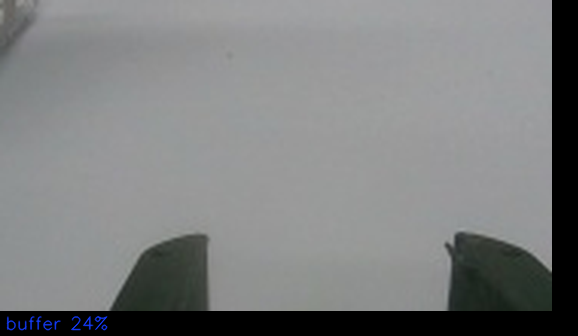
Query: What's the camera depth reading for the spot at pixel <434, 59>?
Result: Roughly 29.4 centimeters from the viewpoint.
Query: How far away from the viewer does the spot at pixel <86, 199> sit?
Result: Roughly 26.6 centimeters.
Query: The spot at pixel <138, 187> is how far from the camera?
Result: 26.5 centimeters or so.
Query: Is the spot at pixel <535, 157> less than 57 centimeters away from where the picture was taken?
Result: Yep.
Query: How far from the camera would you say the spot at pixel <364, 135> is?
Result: It's 26.4 centimeters away.
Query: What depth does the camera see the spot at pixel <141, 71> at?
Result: 33.1 centimeters from the camera.
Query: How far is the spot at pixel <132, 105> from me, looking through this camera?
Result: Approximately 31.1 centimeters.
